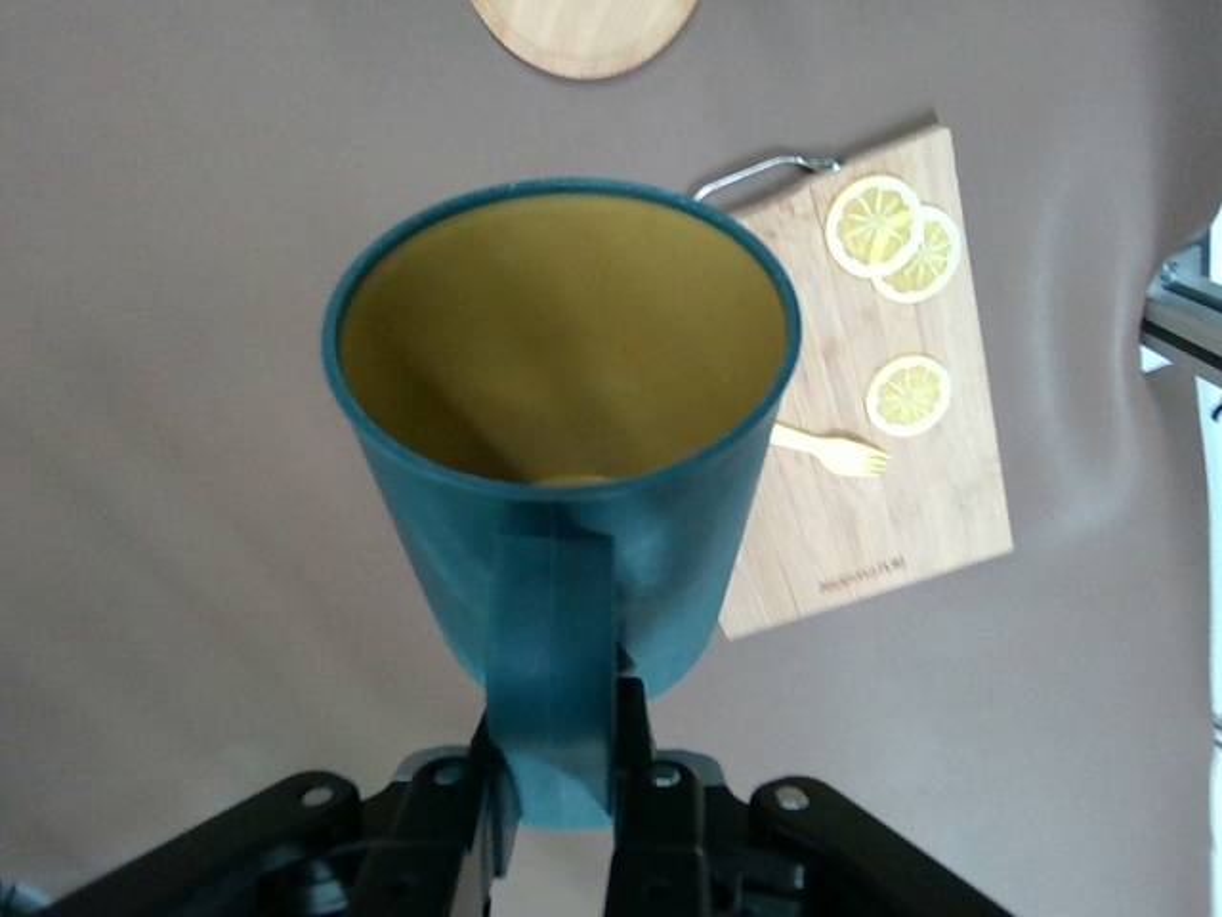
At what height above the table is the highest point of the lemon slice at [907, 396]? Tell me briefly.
Its top is 16 mm up.
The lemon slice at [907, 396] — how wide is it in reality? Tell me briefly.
Probably around 58 mm.
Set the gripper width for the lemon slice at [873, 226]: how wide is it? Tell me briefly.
59 mm, roughly.
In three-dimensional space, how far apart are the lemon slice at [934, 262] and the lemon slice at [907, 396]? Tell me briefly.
It comes to 92 mm.
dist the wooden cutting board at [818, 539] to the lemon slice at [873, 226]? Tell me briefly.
They're about 237 mm apart.
